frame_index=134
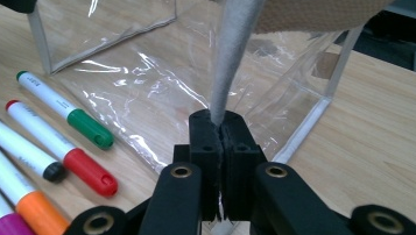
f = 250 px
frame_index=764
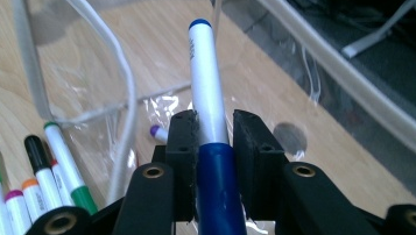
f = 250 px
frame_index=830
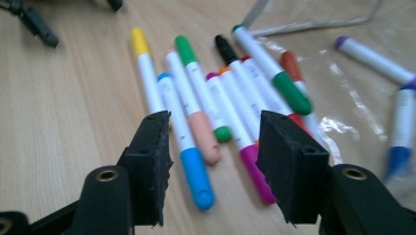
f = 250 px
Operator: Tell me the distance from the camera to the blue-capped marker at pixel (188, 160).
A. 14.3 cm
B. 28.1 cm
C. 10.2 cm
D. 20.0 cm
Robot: D
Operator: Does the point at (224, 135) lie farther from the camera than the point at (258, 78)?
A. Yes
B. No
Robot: B
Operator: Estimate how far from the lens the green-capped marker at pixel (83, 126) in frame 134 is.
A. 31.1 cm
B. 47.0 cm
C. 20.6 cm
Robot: C
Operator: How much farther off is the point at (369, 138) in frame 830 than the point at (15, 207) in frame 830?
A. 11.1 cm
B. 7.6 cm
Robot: B
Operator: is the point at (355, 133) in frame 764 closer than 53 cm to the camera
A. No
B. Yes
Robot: B
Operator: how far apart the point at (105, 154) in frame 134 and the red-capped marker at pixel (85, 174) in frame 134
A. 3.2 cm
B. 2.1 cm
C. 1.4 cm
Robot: A
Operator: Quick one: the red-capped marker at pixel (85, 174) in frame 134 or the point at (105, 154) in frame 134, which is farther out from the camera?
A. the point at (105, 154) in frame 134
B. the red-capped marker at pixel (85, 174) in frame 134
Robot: A
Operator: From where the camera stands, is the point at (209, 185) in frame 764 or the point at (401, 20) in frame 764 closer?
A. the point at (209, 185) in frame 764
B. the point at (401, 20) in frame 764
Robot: A
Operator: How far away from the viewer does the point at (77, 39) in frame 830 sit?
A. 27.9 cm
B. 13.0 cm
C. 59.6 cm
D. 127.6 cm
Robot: A
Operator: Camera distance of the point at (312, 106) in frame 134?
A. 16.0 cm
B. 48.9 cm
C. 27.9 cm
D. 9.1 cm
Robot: C
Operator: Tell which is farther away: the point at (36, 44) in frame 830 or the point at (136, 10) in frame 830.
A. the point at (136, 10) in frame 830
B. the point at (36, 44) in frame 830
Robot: A
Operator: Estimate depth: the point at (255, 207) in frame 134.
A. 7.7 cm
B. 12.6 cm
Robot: A
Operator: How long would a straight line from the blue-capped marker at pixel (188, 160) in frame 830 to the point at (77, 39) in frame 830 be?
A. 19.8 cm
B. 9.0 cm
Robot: A
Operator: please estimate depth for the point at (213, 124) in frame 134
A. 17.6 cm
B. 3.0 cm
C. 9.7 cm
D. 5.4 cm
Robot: C
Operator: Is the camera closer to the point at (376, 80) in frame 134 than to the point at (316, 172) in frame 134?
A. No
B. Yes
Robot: A
